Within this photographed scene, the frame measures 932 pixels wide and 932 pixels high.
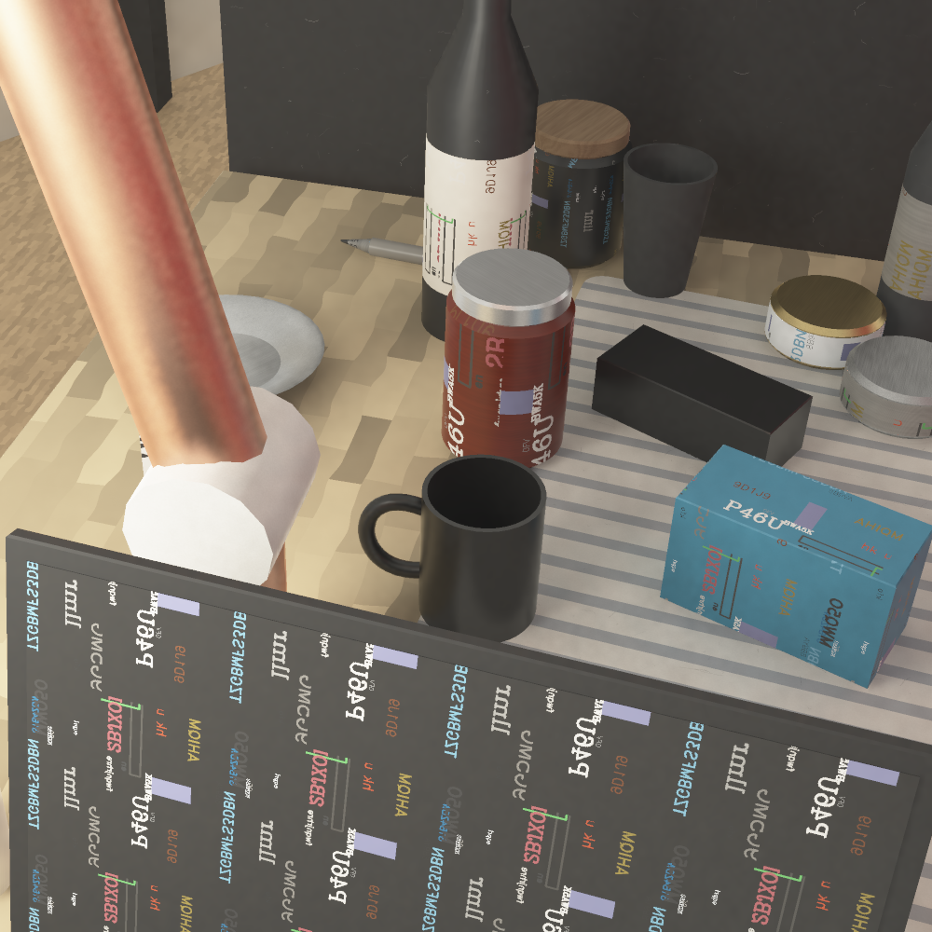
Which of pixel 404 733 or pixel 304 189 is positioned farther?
pixel 304 189

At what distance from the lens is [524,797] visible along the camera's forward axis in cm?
56.4

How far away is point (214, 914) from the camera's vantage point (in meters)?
0.626

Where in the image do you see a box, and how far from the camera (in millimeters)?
(794, 563), 831 millimeters

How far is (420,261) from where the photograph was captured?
120.1 centimetres

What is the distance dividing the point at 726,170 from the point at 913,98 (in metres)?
0.160

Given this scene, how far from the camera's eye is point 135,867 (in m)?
0.628

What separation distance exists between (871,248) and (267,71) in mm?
541

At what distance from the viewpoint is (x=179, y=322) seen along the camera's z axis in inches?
25.20

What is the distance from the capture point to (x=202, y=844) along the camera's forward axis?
2.015 ft

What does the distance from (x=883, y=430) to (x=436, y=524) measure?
374 millimetres

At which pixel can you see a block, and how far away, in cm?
(698, 399), 99.1 cm

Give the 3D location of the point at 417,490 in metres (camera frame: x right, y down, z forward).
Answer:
(-0.032, 0.016, 0.978)

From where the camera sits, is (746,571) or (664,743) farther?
(746,571)

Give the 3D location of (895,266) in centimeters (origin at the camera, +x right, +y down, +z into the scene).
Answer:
(31.6, -14.7, 111.4)

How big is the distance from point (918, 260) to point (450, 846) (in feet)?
2.235

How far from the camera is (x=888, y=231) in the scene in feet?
4.186

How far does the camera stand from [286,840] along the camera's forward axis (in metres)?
0.602

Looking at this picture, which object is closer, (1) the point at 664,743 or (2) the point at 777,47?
(1) the point at 664,743
